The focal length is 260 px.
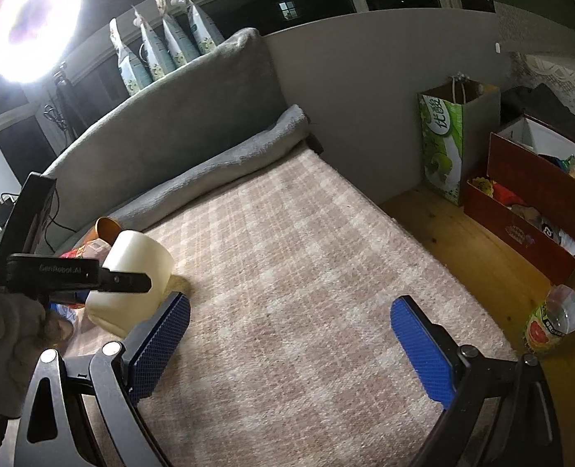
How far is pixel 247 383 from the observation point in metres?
0.154

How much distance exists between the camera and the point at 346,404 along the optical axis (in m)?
0.125

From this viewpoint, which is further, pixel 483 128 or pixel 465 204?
pixel 465 204

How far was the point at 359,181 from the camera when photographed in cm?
52.8

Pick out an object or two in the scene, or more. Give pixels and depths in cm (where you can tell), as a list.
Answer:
- green bag (444,146): 43.5 cm
- bottle (551,319)
- blanket (307,294): 19.2 cm

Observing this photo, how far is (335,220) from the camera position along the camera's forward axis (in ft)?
0.788

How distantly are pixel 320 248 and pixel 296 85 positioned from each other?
29.6 centimetres

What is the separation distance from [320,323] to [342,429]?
0.077m

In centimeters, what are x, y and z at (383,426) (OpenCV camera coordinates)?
(5.4, 11.1, 10.6)

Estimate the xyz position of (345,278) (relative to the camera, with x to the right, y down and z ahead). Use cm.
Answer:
(4.4, 3.4, 18.8)

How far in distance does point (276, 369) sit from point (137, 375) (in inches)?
4.45

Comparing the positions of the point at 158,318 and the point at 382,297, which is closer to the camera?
the point at 158,318

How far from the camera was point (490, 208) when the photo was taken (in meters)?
0.384

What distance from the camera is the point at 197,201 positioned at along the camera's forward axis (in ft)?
1.231

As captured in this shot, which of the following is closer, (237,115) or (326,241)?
(326,241)

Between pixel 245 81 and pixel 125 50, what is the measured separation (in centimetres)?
32.2

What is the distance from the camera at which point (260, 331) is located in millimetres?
182

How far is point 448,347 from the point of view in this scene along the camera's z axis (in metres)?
0.068
